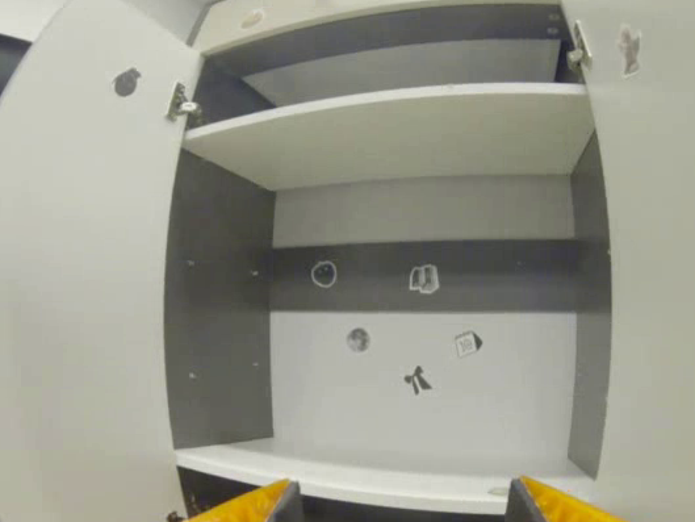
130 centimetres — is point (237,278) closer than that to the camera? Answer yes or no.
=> Yes.
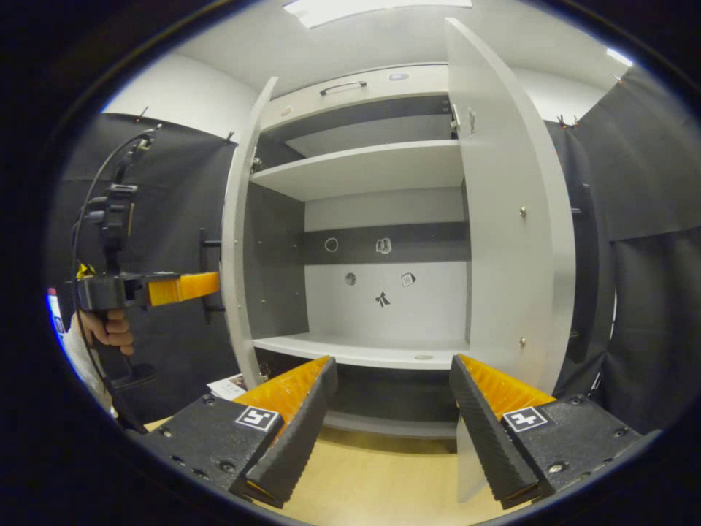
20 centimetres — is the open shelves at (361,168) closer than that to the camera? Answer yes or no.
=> No.
